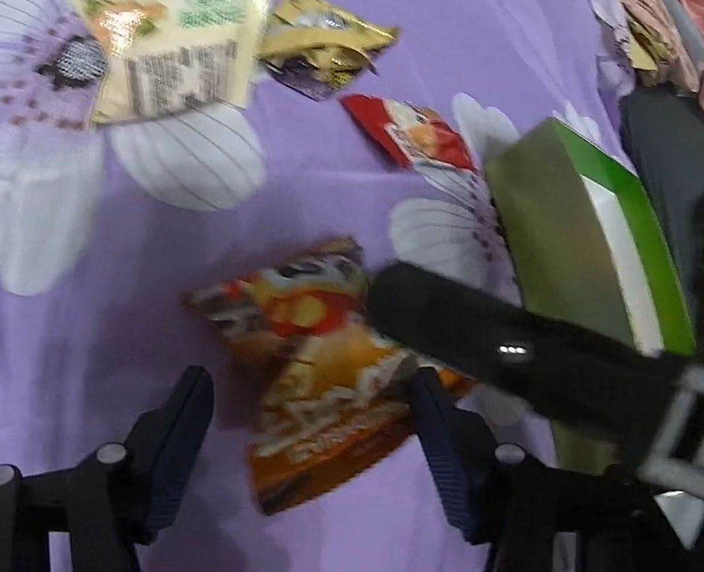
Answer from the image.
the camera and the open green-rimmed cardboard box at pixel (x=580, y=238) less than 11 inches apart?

Yes

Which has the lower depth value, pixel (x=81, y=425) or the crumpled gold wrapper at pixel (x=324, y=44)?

pixel (x=81, y=425)

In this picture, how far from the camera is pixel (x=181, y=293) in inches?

5.9

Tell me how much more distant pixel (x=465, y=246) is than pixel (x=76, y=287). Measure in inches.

4.6

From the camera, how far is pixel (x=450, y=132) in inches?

9.5

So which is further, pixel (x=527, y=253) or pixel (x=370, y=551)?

pixel (x=527, y=253)

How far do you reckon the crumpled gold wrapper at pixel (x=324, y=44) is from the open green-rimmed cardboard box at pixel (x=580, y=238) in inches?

7.2

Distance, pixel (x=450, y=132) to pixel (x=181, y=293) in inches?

7.5

